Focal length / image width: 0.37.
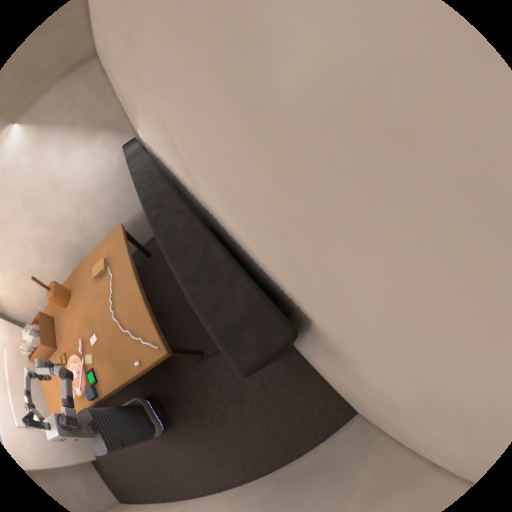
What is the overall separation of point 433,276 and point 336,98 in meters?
0.119

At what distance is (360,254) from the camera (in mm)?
141

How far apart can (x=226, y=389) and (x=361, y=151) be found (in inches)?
79.09

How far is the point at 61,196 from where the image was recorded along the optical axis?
50.83 inches

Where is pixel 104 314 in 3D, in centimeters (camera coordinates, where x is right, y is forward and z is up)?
(-140.1, 131.6, -54.1)

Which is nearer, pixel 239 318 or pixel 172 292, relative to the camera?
pixel 239 318

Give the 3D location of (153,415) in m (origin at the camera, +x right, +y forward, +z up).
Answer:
(-1.031, 1.240, -1.604)

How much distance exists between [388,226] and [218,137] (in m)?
0.217

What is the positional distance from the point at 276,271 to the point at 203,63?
15.07 inches

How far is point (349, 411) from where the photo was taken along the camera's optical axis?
1220 mm

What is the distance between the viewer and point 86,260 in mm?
1717

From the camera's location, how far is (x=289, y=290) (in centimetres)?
42.2

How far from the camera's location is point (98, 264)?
5.093 ft

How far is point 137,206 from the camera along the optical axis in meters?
2.162

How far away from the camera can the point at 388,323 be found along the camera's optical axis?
15.6 cm

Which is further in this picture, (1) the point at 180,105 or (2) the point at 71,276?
(2) the point at 71,276

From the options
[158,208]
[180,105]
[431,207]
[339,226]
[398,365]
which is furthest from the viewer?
[158,208]

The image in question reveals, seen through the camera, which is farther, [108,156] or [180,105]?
[108,156]

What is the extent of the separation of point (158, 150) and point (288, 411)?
2.222 meters

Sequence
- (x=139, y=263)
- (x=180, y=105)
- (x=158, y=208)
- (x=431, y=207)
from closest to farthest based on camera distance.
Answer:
1. (x=431, y=207)
2. (x=180, y=105)
3. (x=158, y=208)
4. (x=139, y=263)

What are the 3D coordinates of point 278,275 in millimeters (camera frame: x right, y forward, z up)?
(50, 418, -43)

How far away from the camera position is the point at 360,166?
9.0 centimetres

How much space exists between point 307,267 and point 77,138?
2.424 m
